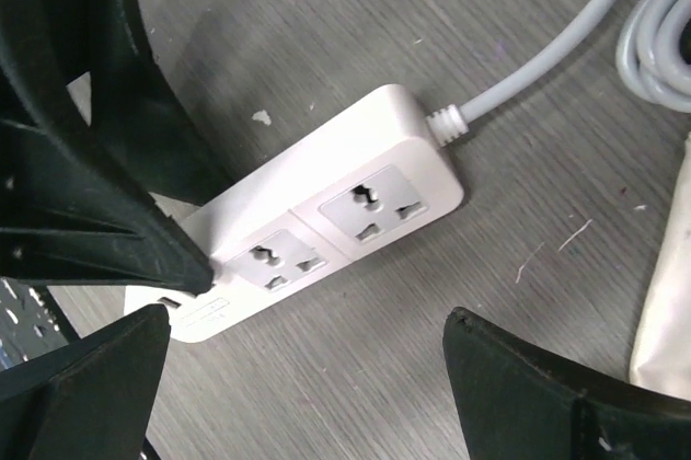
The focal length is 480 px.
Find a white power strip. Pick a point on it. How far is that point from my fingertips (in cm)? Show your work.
Where the fingertips would meet: at (302, 315), depth ~ 14.9 cm
White power strip: at (360, 183), depth ~ 17.4 cm
Ahead = object depth - fingertip depth = 17.4 - 14.9 = 2.5 cm
Right of the fingertips ~ 2.1 cm
Down from the fingertips ~ -4.5 cm
Total distance = sqrt(ahead**2 + right**2 + down**2) = sqrt(2.5**2 + 2.1**2 + (-4.5)**2) = 5.6 cm
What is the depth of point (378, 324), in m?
0.231
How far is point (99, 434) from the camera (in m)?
0.102
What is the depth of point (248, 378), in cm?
26.4
